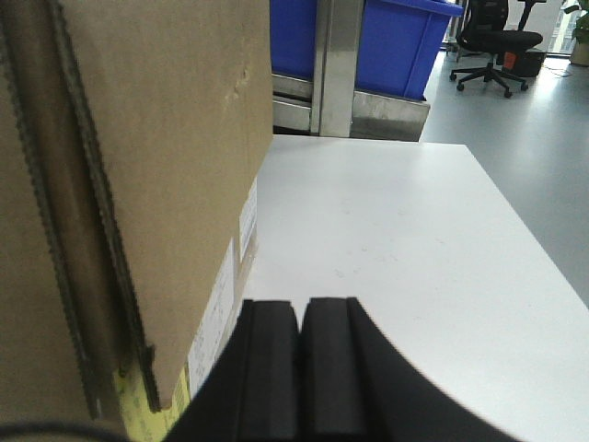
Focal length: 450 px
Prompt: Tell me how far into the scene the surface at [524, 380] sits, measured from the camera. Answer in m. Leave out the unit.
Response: 0.326

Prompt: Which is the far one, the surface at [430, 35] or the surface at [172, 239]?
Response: surface at [430, 35]

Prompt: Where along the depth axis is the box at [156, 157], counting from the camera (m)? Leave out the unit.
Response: 0.139

